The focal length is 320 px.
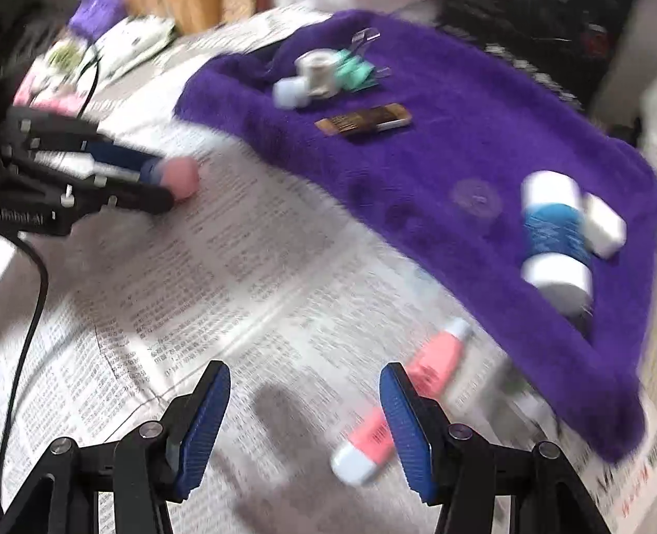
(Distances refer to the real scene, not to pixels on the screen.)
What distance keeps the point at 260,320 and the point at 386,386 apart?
70 millimetres

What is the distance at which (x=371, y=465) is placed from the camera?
11.7 cm

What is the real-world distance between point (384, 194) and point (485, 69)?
204 mm

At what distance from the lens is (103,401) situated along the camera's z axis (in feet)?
0.399

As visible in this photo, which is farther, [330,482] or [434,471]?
[330,482]

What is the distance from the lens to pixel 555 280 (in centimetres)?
12.2

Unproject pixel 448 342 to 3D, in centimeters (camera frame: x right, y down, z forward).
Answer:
(5.7, 3.5, 14.1)

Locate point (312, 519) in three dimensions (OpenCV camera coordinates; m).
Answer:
(-0.005, 0.106, 0.104)

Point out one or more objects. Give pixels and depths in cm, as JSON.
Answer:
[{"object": "pink tube", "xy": [435, 357], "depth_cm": 13.8}, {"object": "towel", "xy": [479, 140], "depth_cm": 20.7}]

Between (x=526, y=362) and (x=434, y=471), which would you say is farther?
(x=526, y=362)

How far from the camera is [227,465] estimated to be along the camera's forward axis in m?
0.114

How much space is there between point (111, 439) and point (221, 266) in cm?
11.0

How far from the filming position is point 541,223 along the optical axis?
0.448 ft

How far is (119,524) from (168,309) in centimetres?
12.5

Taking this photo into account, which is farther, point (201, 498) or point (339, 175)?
point (339, 175)

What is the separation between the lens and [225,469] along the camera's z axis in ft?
0.371

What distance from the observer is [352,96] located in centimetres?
22.7

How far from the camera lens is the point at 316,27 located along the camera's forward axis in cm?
23.8
